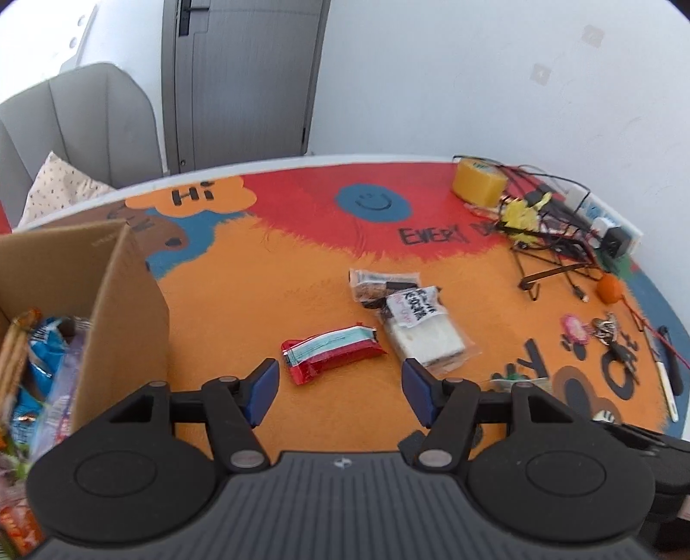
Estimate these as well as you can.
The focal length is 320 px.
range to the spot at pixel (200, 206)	33cm
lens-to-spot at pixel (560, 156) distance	61cm
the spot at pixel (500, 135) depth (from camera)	75cm
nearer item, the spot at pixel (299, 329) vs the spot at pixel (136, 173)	the spot at pixel (299, 329)
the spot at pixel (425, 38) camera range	84cm
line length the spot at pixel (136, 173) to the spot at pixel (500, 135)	98cm
